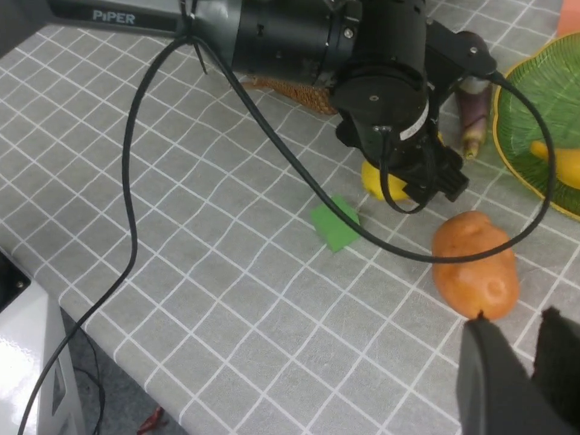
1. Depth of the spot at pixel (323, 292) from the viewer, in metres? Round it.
around 0.52 metres
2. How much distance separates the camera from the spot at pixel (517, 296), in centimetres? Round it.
around 44 centimetres
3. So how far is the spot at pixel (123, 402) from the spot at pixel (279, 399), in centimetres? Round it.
around 99 centimetres
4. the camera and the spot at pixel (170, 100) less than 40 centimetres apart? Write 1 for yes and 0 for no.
0
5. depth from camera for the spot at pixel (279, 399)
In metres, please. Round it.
around 0.47 metres
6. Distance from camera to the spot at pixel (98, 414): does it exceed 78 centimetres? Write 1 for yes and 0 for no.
1
